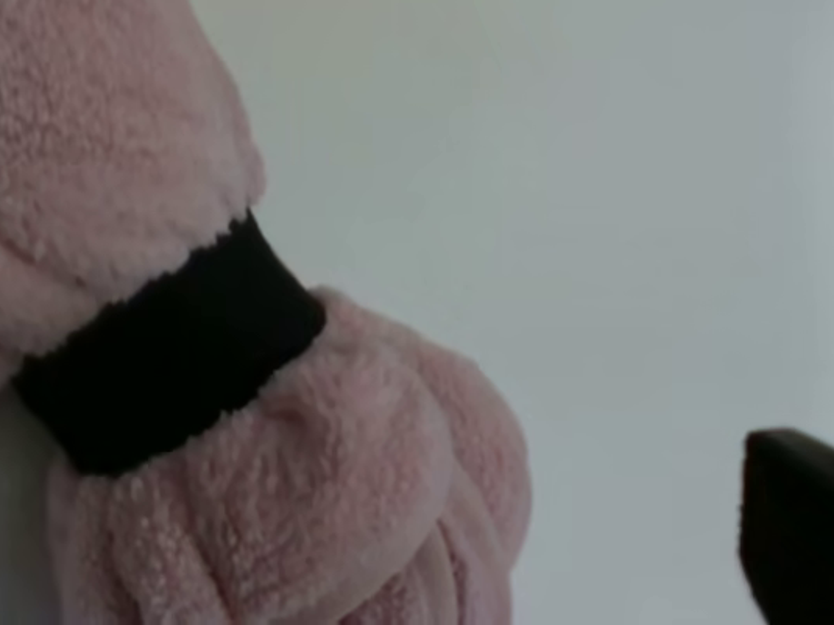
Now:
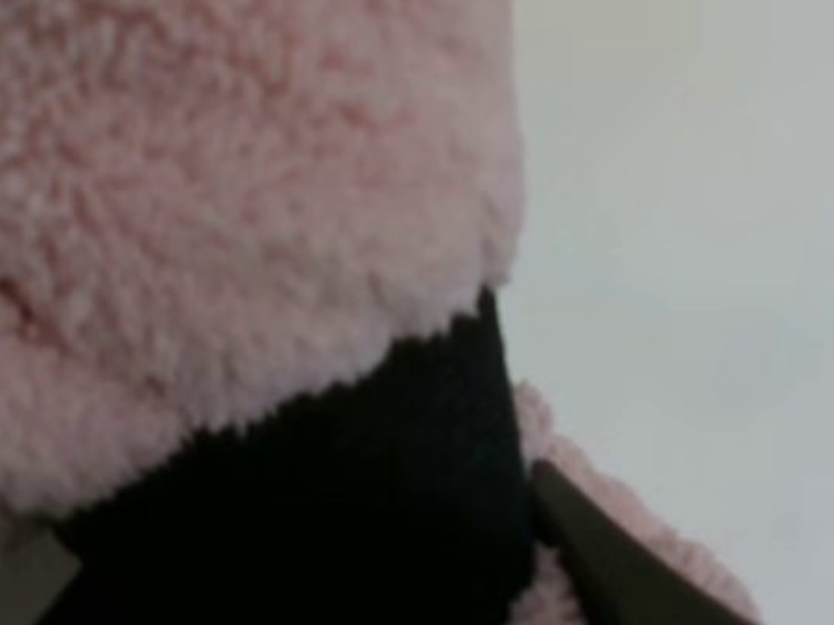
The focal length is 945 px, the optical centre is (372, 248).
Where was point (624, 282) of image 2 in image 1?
[431, 213]
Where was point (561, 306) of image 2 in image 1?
[385, 232]
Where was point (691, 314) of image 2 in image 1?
[487, 231]
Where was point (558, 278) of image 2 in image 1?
[380, 213]
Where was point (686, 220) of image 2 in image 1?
[474, 166]
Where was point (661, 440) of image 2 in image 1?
[474, 320]
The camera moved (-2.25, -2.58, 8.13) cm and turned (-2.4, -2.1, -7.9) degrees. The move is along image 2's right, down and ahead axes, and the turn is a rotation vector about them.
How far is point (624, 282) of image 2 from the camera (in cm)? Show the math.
Match in image 1: (431, 213)
Lens distortion: small
Without the rotation = (431, 213) rotated by (2.4, 2.1, 7.9) degrees = (473, 184)
Parallax in x = 473 - 624 = -151 px
Pixels from centre = 473 - 372 = 101 px
Depth = (focal length × move right - pixels from centre × move ahead) / parallax = (945 × (-2.25) - 101 × 8.13) / (-151) = (-2126.25 - 821.13) / (-151) = -2947.38 / (-151) = 19.5 cm
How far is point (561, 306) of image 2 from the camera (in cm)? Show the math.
Match in image 1: (385, 232)
Lens distortion: small
Without the rotation = (385, 232) rotated by (2.4, 2.1, 7.9) degrees = (424, 197)
Parallax in x = 424 - 561 = -137 px
Pixels from centre = 424 - 372 = 52 px
Depth = (focal length × move right - pixels from centre × move ahead) / parallax = (945 × (-2.25) - 52 × 8.13) / (-137) = (-2126.25 - 422.76) / (-137) = -2549.01 / (-137) = 18.6 cm
